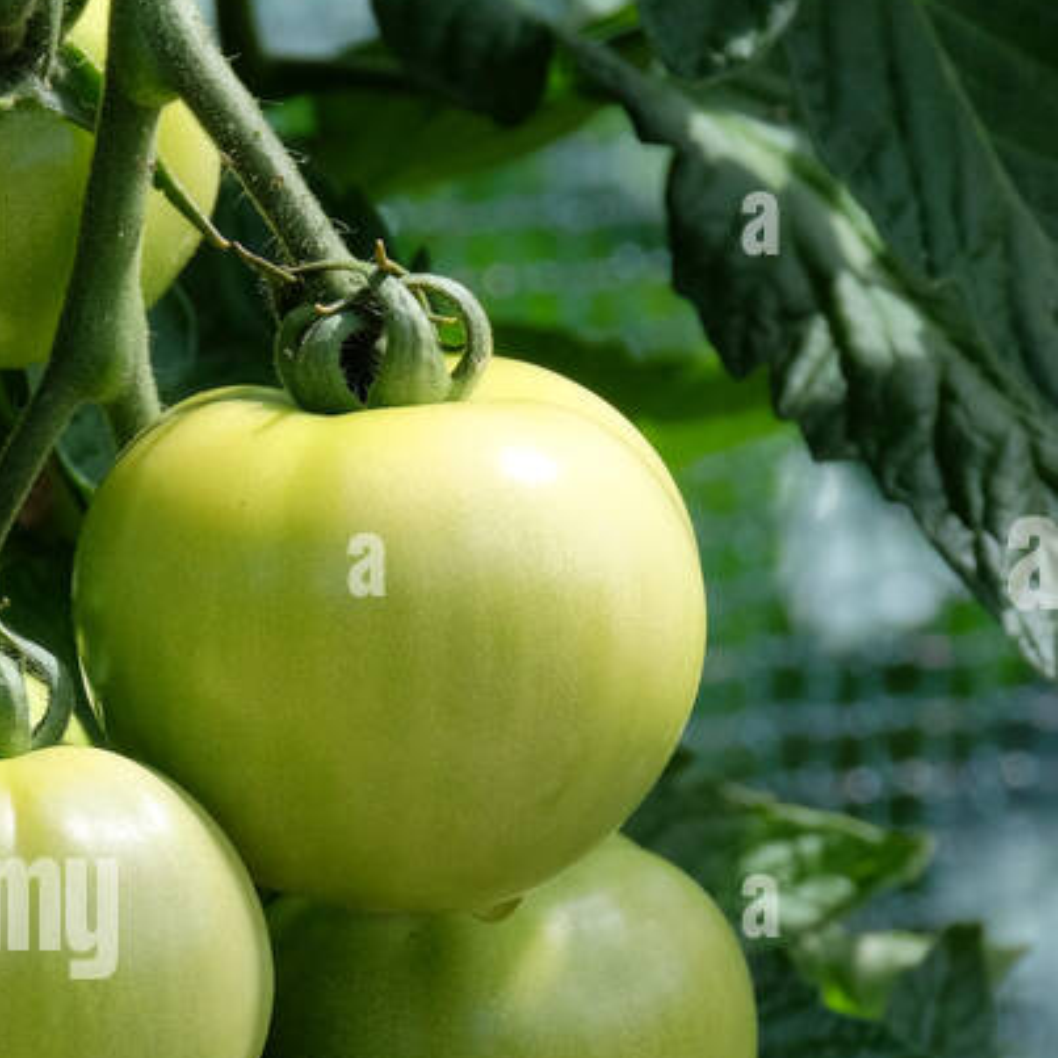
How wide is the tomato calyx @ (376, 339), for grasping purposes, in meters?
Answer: ~0.026 m
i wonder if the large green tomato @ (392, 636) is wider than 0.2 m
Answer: no
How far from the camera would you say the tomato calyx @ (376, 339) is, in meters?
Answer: ~0.622 m
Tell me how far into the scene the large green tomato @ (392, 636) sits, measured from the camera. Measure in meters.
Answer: ~0.592 m
